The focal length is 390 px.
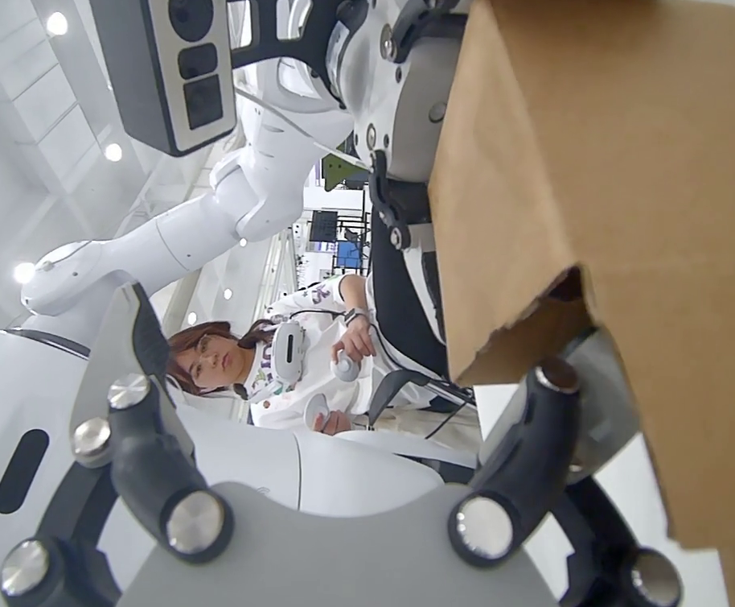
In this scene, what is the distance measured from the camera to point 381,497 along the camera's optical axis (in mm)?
453

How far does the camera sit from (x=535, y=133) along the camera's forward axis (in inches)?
2.52

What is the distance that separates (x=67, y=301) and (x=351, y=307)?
0.628 meters

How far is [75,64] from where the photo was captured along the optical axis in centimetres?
391.3

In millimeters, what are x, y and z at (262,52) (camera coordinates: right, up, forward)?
(-49, 115, 160)

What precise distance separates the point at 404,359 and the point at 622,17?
819mm

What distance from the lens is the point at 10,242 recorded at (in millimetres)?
3840

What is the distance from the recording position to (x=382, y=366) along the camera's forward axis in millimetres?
907

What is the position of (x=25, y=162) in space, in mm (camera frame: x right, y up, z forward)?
(-3874, 1562, 3901)

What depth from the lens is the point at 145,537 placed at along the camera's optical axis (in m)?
0.361

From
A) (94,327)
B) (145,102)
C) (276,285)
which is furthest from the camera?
(276,285)

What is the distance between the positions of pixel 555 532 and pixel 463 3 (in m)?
0.250

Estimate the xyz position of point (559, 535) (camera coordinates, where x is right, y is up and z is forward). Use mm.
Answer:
(102, -123, 211)

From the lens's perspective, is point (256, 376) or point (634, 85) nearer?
point (634, 85)

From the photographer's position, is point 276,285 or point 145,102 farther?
point 276,285

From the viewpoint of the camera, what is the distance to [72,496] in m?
0.074

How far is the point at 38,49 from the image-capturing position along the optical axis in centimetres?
357.0

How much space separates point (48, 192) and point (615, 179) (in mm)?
5666

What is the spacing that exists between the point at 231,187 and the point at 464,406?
685 millimetres

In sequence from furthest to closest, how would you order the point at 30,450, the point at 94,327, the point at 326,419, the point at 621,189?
the point at 326,419, the point at 94,327, the point at 30,450, the point at 621,189

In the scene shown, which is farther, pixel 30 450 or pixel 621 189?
pixel 30 450

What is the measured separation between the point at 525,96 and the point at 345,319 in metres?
0.919

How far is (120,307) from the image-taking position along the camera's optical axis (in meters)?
0.099
